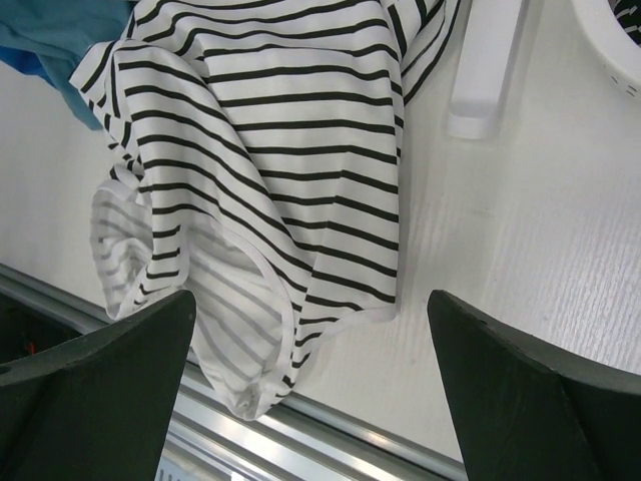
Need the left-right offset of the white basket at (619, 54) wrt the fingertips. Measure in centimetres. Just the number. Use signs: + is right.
12.8
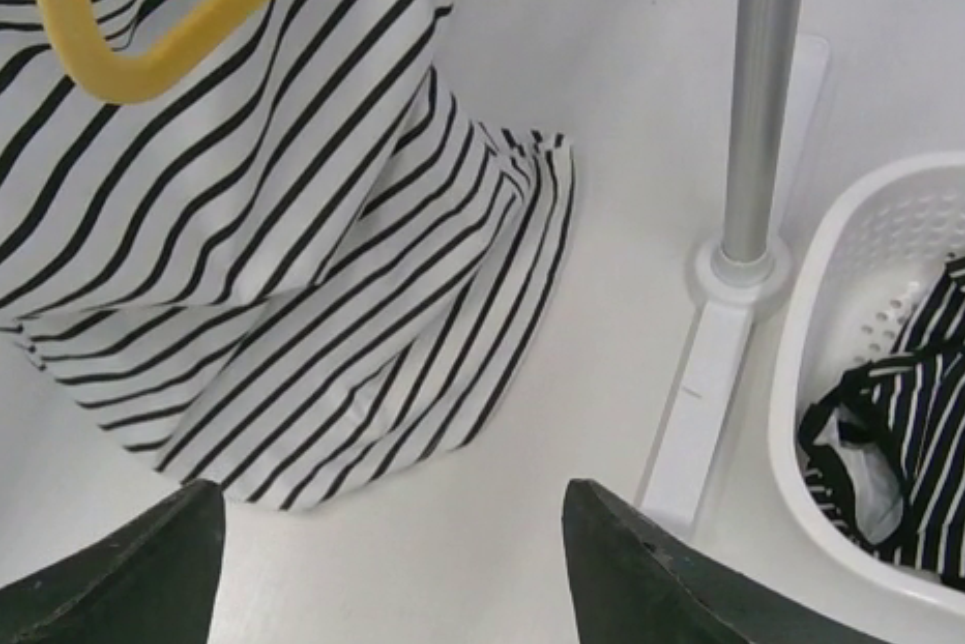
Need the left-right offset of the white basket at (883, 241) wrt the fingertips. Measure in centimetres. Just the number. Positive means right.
27.4
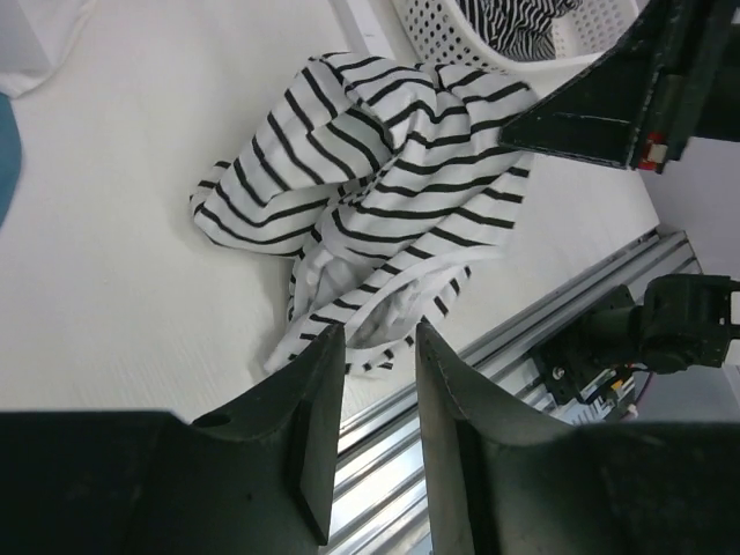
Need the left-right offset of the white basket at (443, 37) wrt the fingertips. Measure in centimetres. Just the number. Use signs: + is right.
6.0
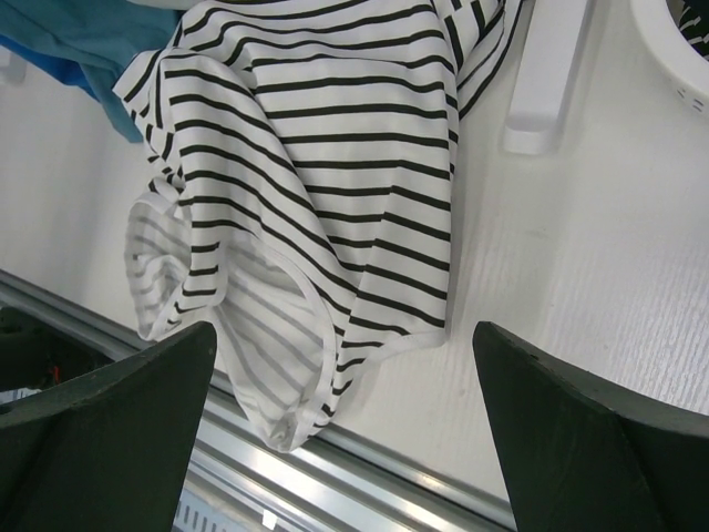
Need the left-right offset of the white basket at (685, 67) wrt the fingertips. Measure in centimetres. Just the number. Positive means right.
13.7
